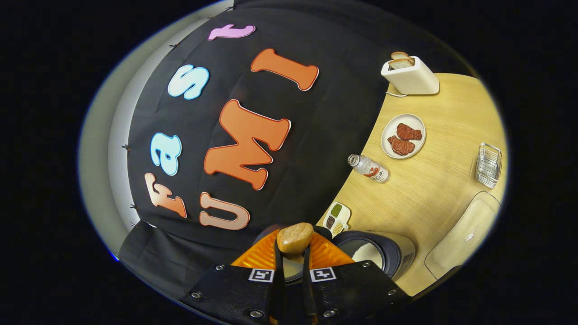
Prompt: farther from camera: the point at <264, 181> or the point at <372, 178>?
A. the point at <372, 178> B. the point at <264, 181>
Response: B. the point at <264, 181>

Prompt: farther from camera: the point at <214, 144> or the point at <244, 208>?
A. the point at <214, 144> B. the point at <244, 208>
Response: B. the point at <244, 208>

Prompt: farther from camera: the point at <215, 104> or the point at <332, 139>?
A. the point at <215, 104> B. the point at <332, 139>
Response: B. the point at <332, 139>

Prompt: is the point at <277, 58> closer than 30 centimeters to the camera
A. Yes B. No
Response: B. No

